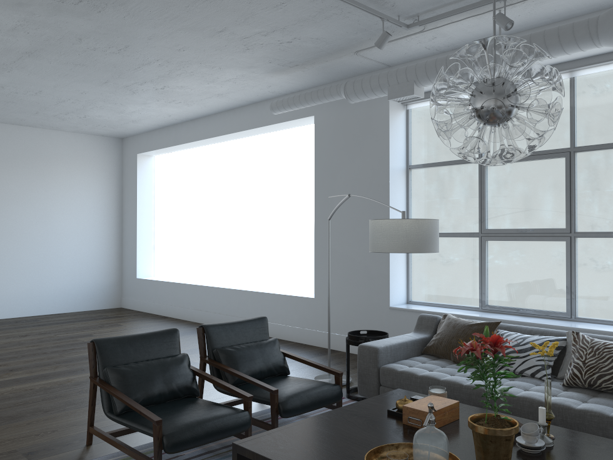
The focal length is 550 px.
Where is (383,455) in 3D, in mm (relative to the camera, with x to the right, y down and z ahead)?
(329, 957, 2360)

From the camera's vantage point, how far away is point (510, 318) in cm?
517

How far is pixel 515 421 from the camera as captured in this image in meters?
2.36

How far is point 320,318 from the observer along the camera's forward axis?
6838 mm

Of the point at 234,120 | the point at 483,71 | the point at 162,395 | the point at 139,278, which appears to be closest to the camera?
the point at 483,71

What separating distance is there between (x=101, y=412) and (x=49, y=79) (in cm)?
421

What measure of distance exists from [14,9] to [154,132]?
17.2ft

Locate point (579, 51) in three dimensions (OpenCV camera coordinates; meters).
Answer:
(2.03, -1.33, 4.11)

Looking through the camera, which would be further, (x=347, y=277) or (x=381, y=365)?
(x=347, y=277)

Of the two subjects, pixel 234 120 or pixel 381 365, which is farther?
pixel 234 120

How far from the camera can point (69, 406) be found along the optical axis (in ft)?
14.6

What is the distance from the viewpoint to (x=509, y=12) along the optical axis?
462 centimetres

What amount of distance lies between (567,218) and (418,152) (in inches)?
473

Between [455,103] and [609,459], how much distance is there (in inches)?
66.8

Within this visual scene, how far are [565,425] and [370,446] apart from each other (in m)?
1.35

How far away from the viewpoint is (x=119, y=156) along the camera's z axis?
1058cm

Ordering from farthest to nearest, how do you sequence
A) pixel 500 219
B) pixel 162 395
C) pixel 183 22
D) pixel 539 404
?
pixel 500 219 > pixel 183 22 > pixel 162 395 > pixel 539 404

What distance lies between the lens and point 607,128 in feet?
60.6

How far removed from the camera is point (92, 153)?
33.5 feet

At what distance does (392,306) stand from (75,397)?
3.24 m

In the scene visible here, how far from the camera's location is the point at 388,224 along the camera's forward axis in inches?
130

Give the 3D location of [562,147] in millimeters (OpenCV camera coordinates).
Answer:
(8515, -2744, 18427)
